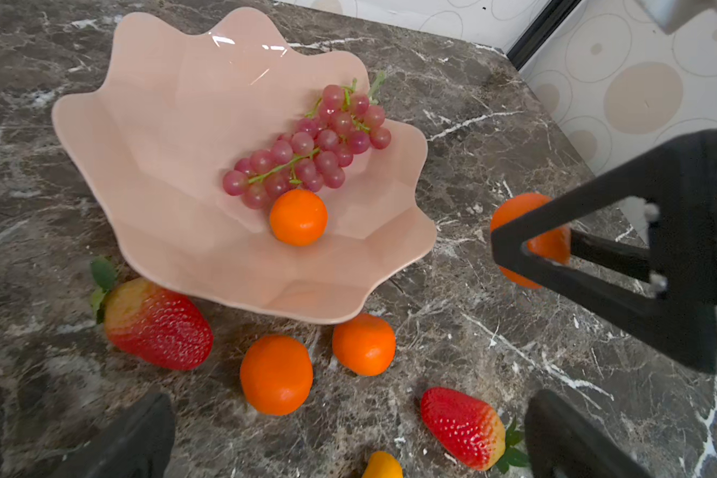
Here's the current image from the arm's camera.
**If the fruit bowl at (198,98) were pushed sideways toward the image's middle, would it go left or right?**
right

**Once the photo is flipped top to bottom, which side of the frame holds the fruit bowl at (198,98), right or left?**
left

